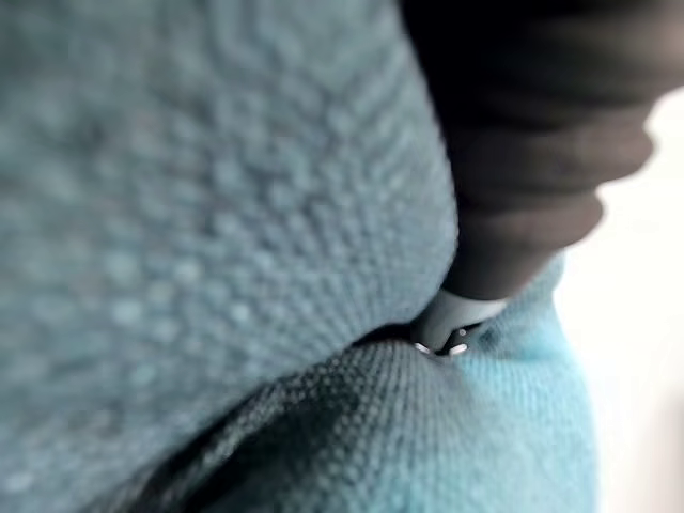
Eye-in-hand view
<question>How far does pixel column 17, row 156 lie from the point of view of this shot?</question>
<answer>Approximately 3.0cm</answer>
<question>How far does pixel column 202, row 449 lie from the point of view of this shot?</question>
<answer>Approximately 5.1cm</answer>
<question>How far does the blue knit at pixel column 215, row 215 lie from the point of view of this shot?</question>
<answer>Approximately 3.8cm</answer>
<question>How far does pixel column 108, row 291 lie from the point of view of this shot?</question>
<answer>Approximately 3.4cm</answer>
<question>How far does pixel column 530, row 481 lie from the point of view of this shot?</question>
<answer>Approximately 7.9cm</answer>
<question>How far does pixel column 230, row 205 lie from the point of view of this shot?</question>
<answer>Approximately 3.9cm</answer>
